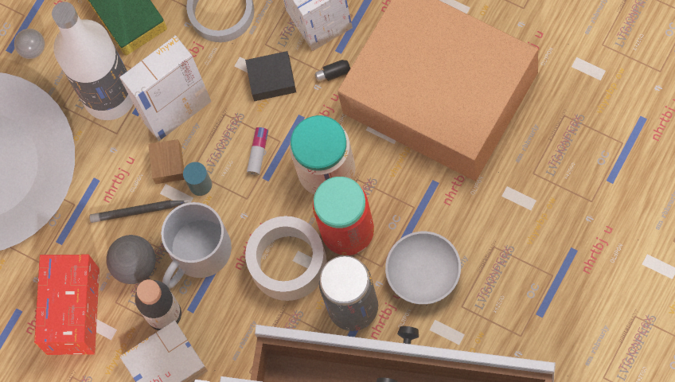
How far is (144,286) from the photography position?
268.3cm

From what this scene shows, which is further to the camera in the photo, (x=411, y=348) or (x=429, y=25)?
(x=429, y=25)

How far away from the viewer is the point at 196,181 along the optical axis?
2.79 metres

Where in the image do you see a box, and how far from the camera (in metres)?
[67, 305], 2.735 metres

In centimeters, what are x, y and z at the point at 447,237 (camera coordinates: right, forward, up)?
(14.9, 279.4, -6.3)

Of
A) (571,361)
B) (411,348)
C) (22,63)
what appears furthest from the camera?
(22,63)

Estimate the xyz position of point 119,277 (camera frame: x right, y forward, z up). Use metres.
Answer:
(-0.291, 2.769, -0.116)

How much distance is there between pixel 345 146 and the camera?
2.72 m

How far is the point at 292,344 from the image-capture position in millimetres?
2590

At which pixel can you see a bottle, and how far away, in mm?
(91, 64), 2703 mm

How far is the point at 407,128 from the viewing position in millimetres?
2757

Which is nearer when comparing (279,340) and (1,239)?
(279,340)

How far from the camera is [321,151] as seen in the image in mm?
2715

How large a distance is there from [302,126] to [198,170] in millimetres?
169

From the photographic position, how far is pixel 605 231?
277.8cm

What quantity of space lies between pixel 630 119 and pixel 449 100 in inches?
10.29

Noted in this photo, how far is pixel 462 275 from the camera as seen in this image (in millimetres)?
2776

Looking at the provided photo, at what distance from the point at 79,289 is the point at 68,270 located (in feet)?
0.10

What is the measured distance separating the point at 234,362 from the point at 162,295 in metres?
0.15
